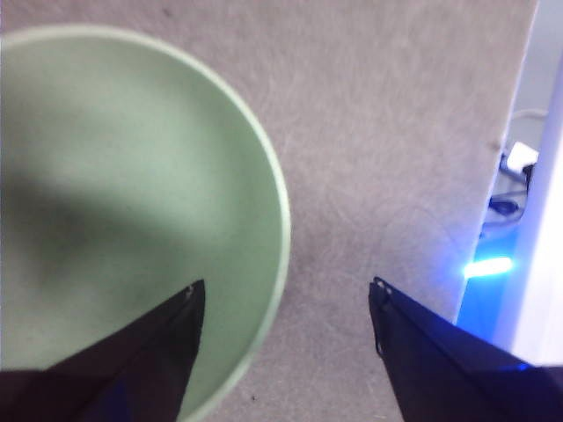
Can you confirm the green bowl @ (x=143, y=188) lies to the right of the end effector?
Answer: No
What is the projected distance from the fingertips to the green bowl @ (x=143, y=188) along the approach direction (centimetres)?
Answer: 9.8 centimetres along the approach axis.
